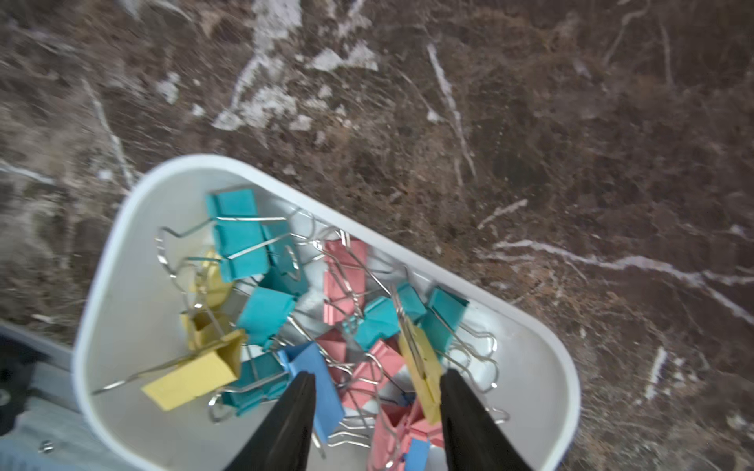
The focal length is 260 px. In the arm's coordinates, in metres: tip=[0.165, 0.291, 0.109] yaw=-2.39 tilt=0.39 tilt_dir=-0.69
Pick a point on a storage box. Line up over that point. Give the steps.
Storage box: pixel (123, 253)
Where the gripper would land: (381, 310)
Offset right in the image ≈ -0.127 m
Offset up in the image ≈ 0.040 m
Image right, in the arm's axes = (cos(yaw), sin(yaw)) = (cos(-2.39), sin(-2.39)) = (-0.731, -0.683)
Image up, in the arm's axes = (-sin(yaw), cos(yaw)) = (0.683, -0.731)
Move = offset right * image right + offset up * image up = -0.127 * (-0.731, -0.683) + 0.040 * (0.683, -0.731) = (0.120, 0.058) m
New position = tip + move = (0.165, 0.291) + (0.120, 0.058) = (0.285, 0.349) m
Length of the move = sqrt(0.120^2 + 0.058^2) = 0.133 m
Lined up before moving (within 0.02 m)? 0.133 >= 0.02, so no
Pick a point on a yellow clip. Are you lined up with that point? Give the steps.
Yellow clip: pixel (420, 366)
Where the gripper would land: (381, 310)
Offset right in the image ≈ 0.023 m
Offset up in the image ≈ -0.024 m
Image right, in the arm's axes = (cos(yaw), sin(yaw)) = (cos(-2.39), sin(-2.39)) = (-0.731, -0.683)
Image up, in the arm's axes = (-sin(yaw), cos(yaw)) = (0.683, -0.731)
Move = offset right * image right + offset up * image up = 0.023 * (-0.731, -0.683) + (-0.024) * (0.683, -0.731) = (-0.033, 0.002) m
New position = tip + move = (0.165, 0.291) + (-0.033, 0.002) = (0.132, 0.293) m
Length of the move = sqrt((-0.033)^2 + 0.002^2) = 0.033 m
Lined up (within 0.02 m)? 0.033 >= 0.02, so no
